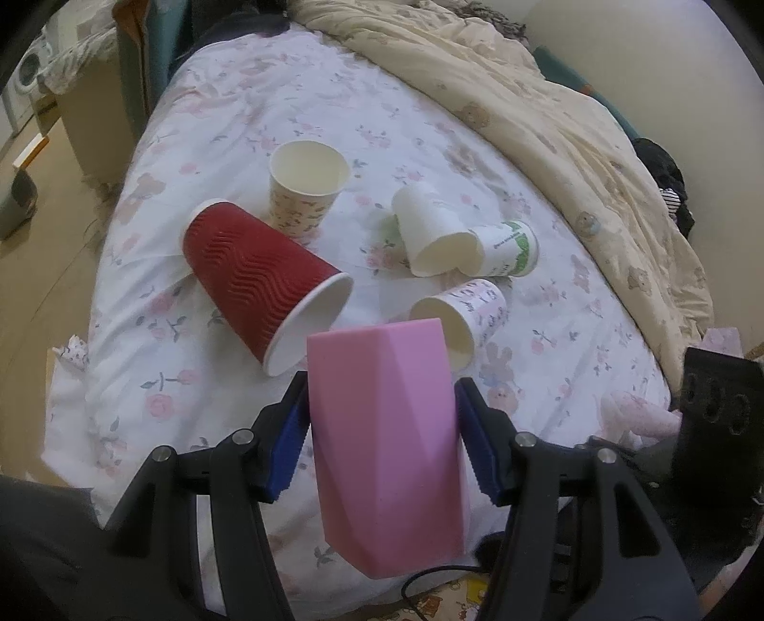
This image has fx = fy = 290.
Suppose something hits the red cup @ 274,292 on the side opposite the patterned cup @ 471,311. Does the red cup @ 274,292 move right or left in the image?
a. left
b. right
b.

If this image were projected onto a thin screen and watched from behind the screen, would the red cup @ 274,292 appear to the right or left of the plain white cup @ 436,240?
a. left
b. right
b.

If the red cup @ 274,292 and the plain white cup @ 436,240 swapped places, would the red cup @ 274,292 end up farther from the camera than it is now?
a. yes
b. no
a.

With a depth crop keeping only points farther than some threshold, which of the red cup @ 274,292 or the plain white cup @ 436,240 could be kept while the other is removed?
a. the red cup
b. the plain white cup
b.

